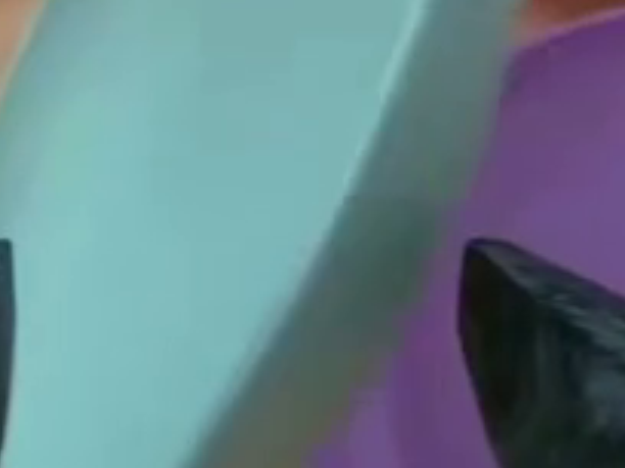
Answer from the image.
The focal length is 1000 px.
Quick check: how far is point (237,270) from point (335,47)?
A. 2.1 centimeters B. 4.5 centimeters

B

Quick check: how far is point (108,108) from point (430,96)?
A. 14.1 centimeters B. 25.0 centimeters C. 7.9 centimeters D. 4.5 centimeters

A

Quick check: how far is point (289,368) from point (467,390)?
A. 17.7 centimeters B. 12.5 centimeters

A

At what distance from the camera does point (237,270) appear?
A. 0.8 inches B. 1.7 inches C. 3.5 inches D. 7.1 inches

D

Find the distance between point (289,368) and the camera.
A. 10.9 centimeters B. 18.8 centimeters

A

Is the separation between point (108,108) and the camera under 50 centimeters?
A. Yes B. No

A

